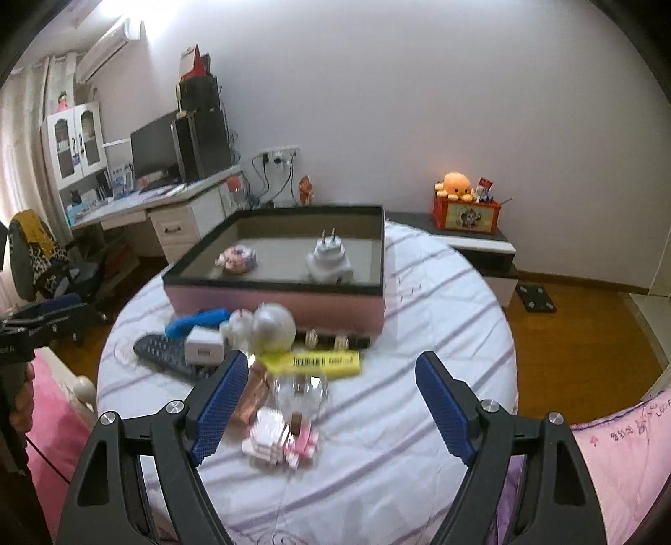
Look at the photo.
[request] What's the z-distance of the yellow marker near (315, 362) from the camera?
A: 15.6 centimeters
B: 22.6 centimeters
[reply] B
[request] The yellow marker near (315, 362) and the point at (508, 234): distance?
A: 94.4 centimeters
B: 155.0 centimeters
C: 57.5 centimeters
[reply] B
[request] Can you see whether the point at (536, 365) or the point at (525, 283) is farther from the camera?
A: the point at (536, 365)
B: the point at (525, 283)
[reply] B
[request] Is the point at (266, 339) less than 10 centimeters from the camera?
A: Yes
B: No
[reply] B
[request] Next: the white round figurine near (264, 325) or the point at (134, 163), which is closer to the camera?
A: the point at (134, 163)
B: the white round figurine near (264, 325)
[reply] B
